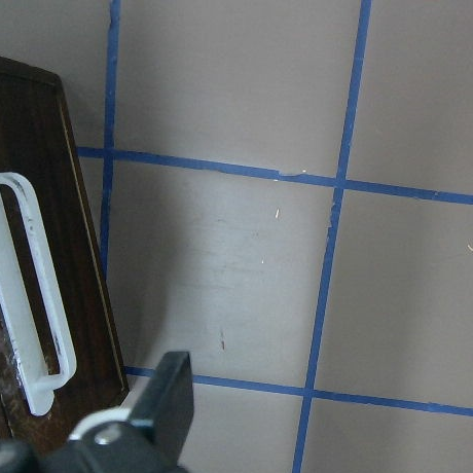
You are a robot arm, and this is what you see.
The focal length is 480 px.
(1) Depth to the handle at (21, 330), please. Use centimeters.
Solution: 35.4 centimeters
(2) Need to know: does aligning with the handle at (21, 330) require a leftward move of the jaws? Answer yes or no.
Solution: yes
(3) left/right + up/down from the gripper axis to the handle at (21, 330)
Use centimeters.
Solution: left: 22.1 centimeters, down: 6.4 centimeters
